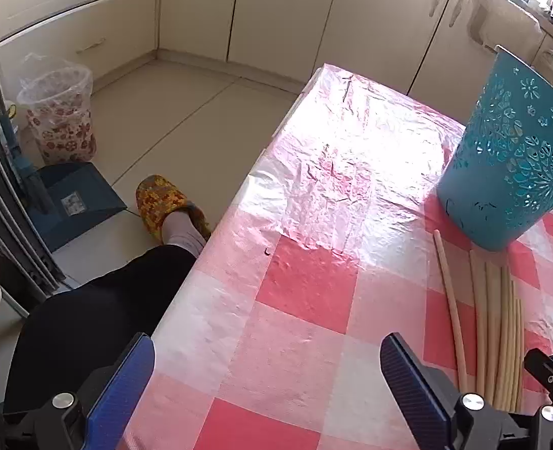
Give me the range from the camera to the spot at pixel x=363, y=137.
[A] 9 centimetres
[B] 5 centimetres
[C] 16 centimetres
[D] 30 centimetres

[D] 30 centimetres

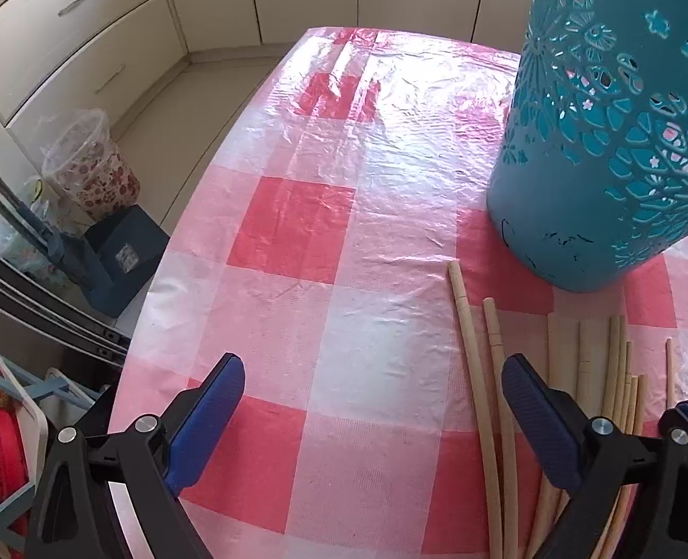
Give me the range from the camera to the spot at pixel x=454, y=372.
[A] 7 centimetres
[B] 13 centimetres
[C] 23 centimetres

[B] 13 centimetres

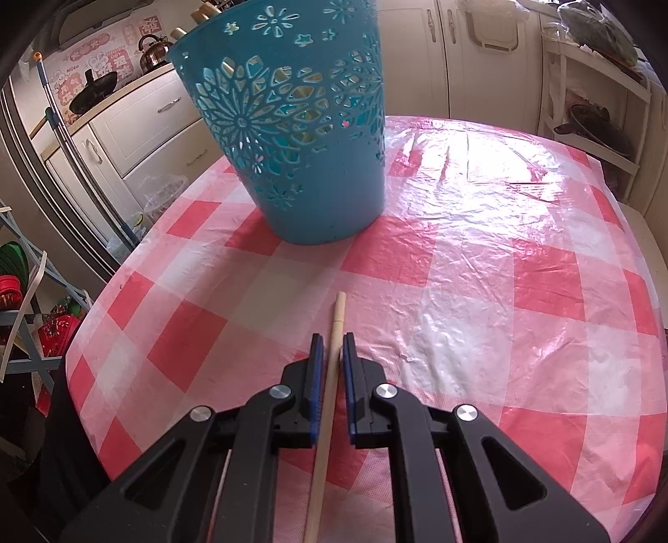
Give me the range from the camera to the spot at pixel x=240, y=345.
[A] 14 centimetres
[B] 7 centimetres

[A] 14 centimetres

